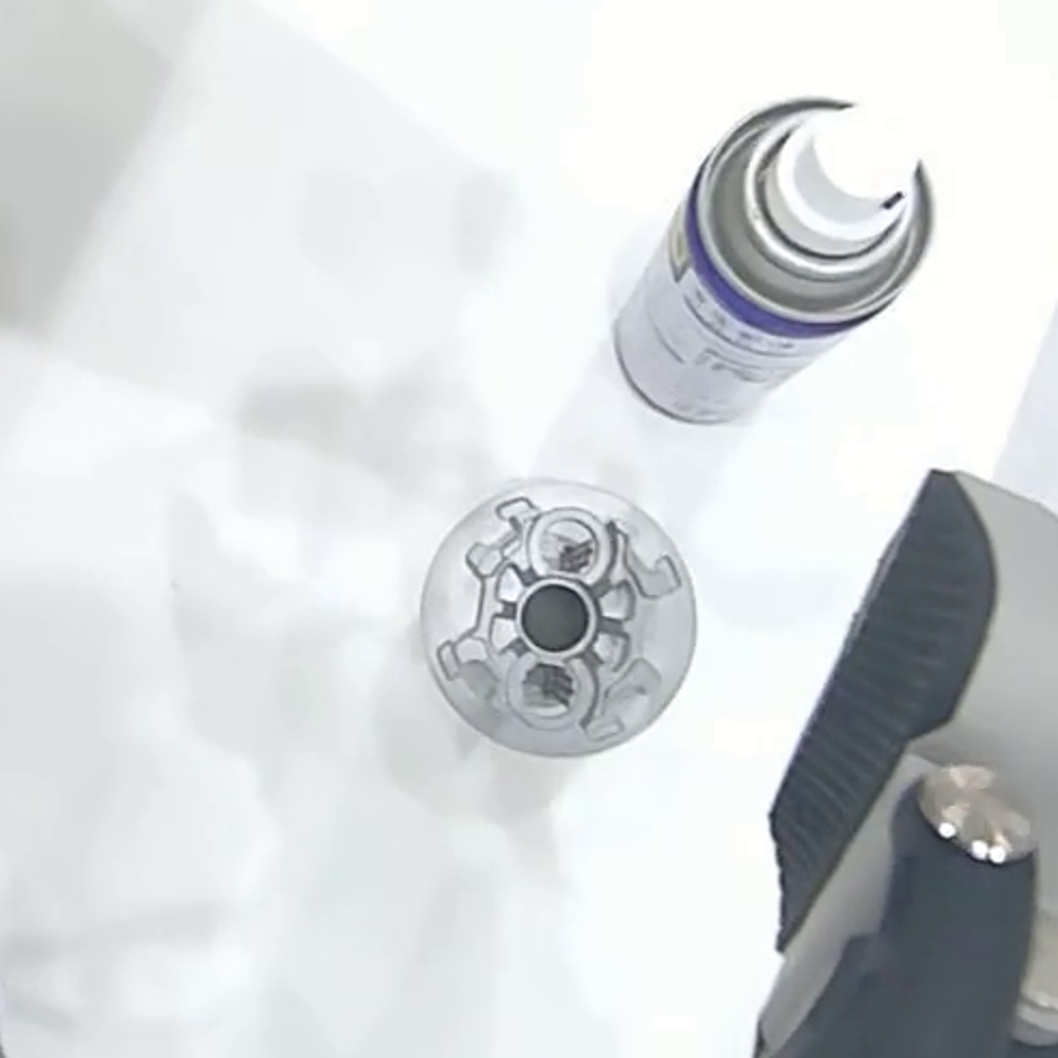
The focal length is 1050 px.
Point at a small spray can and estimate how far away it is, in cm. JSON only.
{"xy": [804, 227], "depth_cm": 18.0}
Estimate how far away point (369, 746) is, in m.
0.28
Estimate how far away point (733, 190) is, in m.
0.19
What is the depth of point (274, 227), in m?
0.30
